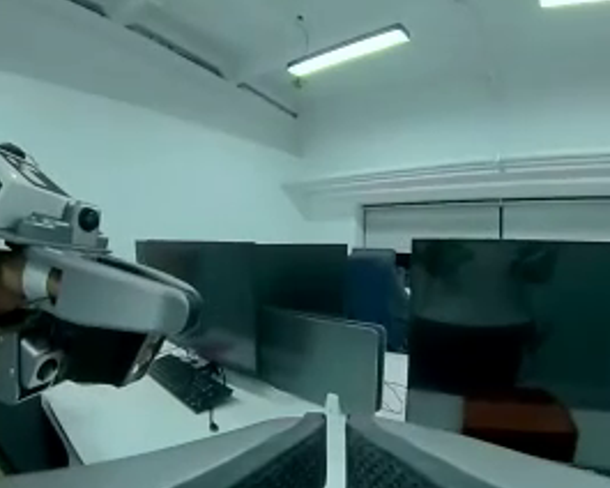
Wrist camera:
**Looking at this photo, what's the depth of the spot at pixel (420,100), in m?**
Around 3.626 m

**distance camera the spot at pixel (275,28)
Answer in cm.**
Around 332.6 cm

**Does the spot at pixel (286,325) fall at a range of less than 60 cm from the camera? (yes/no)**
No

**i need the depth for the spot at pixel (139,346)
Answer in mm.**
Around 227 mm

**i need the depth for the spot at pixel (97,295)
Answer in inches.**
Around 7.1 in

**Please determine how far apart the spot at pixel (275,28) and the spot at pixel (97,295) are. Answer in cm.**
Around 389.1 cm

